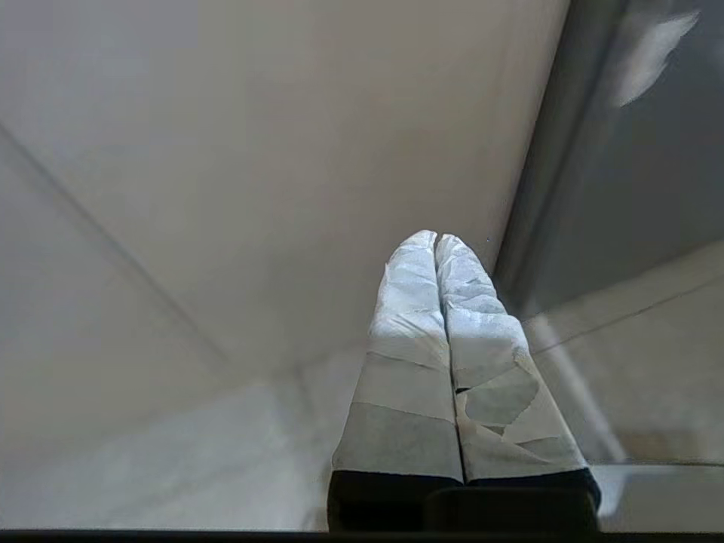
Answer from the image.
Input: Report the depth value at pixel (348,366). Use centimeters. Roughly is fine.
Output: approximately 105 centimeters
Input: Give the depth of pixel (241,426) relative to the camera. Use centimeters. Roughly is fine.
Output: approximately 101 centimeters
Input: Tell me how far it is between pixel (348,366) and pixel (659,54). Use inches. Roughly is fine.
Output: approximately 31 inches
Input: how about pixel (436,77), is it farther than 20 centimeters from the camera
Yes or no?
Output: yes
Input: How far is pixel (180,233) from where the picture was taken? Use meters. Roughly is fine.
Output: approximately 0.57 meters
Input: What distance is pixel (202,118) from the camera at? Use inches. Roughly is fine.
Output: approximately 18 inches
